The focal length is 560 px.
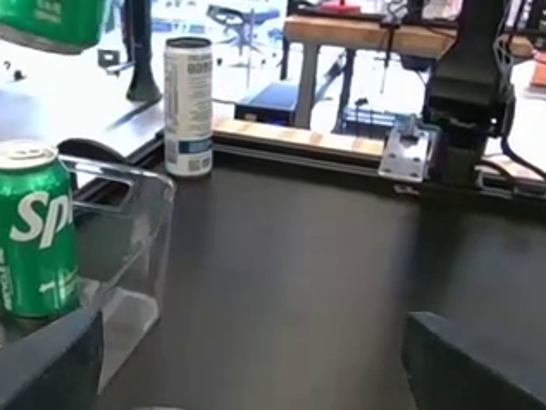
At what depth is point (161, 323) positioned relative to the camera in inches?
16.75

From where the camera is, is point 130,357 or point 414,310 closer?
point 130,357

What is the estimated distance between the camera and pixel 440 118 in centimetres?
66.1

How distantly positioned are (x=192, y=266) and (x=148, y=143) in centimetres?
27.6

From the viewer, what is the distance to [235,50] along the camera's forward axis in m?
4.650

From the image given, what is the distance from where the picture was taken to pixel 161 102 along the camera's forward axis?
375.6cm

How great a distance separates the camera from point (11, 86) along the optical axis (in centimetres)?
386.8

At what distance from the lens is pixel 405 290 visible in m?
0.496

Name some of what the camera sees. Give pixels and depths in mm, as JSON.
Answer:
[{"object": "white logo", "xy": [35, 226], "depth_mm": 367}]

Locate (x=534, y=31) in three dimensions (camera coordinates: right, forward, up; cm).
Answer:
(78.5, 183.1, 52.2)

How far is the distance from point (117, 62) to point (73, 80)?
0.425 m

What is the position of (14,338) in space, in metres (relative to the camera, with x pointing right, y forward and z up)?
(-0.191, 0.387, -0.098)

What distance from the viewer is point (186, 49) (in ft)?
1.993

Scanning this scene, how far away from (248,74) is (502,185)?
3.613 metres

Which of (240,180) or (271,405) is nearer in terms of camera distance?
(271,405)

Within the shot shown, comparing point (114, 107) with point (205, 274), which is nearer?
point (205, 274)

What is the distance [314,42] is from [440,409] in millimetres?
1897

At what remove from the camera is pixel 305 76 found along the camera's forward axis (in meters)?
1.978
